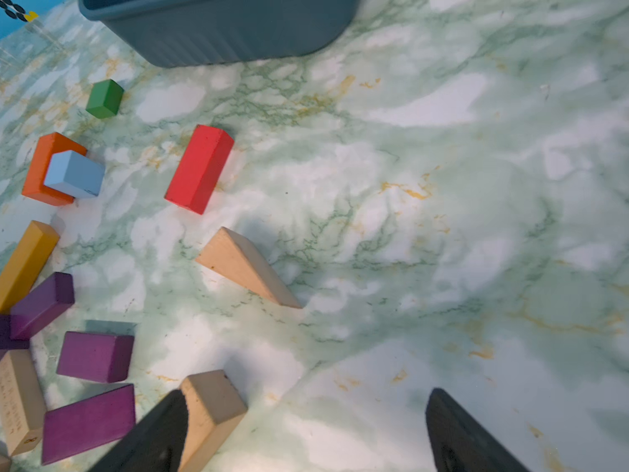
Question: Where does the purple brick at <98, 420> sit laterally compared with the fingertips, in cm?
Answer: Roughly 13.3 centimeters to the left for the purple brick at <98, 420>.

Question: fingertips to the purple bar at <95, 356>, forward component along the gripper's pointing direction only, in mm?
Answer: Roughly 77 millimeters.

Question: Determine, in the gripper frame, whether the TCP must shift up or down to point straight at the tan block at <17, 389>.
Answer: In the gripper's frame, the vertical direction toward the tan block at <17, 389> is down.

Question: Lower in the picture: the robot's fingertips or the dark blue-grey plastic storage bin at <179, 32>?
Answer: The robot's fingertips are lower in the picture.

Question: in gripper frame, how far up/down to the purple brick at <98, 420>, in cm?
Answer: The TCP, moving up or down in the end effector's frame to center on the purple brick at <98, 420>, needs to go 9.0 centimeters down.

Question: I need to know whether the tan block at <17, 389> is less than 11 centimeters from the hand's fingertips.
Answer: no

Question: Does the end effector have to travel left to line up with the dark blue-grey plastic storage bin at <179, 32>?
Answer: yes

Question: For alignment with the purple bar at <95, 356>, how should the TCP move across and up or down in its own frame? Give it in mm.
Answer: The sideways and vertical offset from the gripper's axis to the purple bar at <95, 356> is 142 millimeters to the left and 63 millimeters down.

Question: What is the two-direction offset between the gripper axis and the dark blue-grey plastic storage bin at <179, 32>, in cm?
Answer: The alignment correction needed for the dark blue-grey plastic storage bin at <179, 32> in the gripper frame is 9.5 centimeters to the left and 12.8 centimeters up.

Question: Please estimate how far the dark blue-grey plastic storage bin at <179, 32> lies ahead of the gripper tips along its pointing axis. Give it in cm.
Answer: It's 19.7 centimeters.

